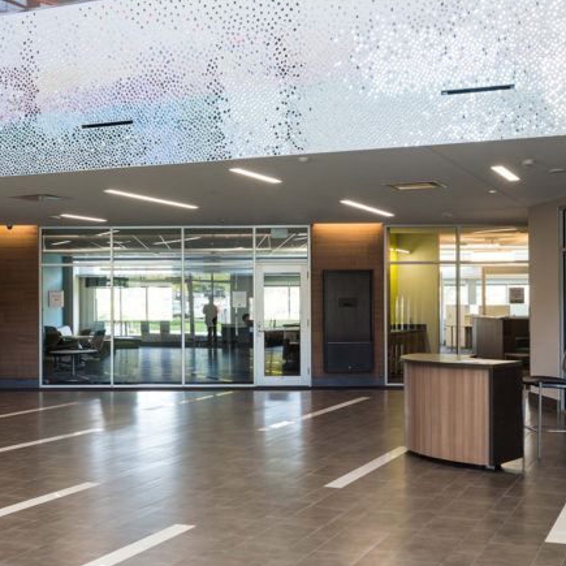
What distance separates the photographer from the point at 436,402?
10.8 meters

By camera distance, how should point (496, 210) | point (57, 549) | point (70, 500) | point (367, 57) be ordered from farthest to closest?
point (496, 210) > point (367, 57) > point (70, 500) > point (57, 549)

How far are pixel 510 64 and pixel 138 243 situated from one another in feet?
34.2

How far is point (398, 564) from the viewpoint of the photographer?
669cm

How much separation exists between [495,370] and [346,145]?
2.41 m

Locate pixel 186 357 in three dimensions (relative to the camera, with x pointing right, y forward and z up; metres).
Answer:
(-1.68, 19.26, -1.27)

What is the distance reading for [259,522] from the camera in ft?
25.7

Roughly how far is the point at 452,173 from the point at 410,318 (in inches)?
314

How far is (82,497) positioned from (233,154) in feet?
12.6

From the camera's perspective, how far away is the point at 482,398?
10123 millimetres

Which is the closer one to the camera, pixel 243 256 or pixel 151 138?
pixel 151 138

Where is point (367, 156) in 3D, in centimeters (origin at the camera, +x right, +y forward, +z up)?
(83, 1084, 124)

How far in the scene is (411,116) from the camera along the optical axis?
9980 millimetres

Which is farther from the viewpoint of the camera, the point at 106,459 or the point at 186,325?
the point at 186,325

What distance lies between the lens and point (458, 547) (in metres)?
7.15

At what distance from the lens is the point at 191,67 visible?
11.0 meters

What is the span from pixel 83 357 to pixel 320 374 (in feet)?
13.5

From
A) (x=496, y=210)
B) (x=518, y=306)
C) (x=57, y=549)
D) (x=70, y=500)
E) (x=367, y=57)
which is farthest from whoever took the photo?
(x=518, y=306)

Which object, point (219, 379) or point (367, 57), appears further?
point (219, 379)

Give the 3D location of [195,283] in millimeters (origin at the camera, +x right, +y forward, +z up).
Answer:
(-1518, 19181, 6)

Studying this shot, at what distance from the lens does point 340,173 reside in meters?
12.3

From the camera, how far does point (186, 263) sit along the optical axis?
19061mm
